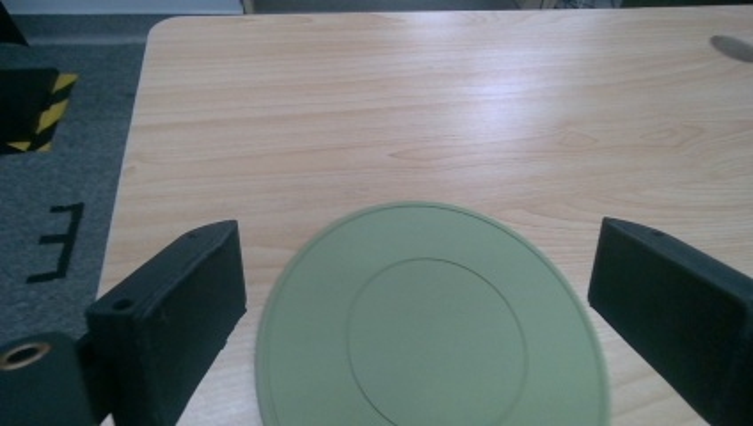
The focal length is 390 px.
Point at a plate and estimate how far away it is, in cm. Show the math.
Location: (425, 329)
Opposite edges: (263, 314), (583, 314)
Apparent span = 583 - 263 = 320 px
Physical span ~ 15.5 cm
Distance from the camera = focal length * physical span / apparent span = 390 * 15.5 / 320 = 18.9 cm
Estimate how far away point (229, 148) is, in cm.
24.0
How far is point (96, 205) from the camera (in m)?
0.900
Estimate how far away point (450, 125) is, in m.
0.273
